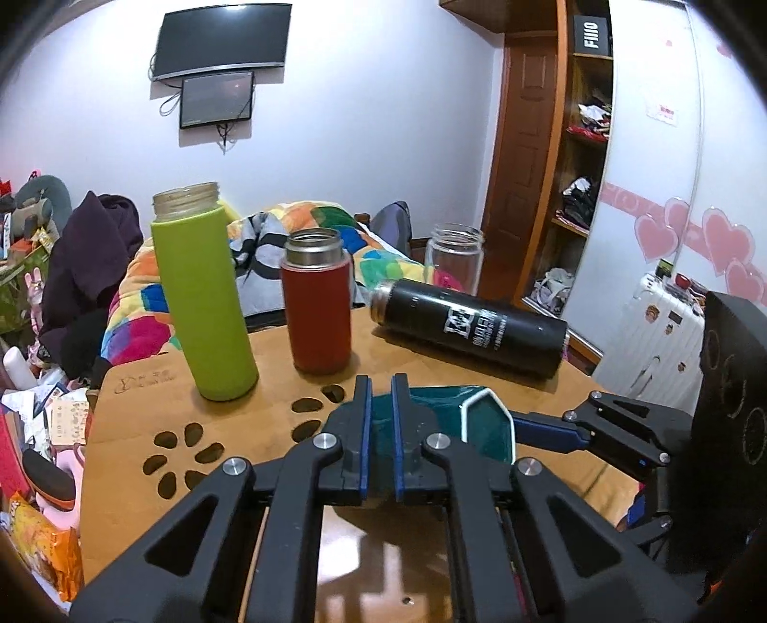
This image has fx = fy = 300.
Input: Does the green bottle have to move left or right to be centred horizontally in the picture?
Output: Right.
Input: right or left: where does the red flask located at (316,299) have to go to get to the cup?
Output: Right.
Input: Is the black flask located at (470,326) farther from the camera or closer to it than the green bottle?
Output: Farther.
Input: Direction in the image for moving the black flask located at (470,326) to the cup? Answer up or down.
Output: Down.
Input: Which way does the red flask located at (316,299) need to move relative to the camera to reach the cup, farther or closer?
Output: Closer.
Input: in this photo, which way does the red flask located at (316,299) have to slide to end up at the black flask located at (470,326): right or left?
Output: Right.
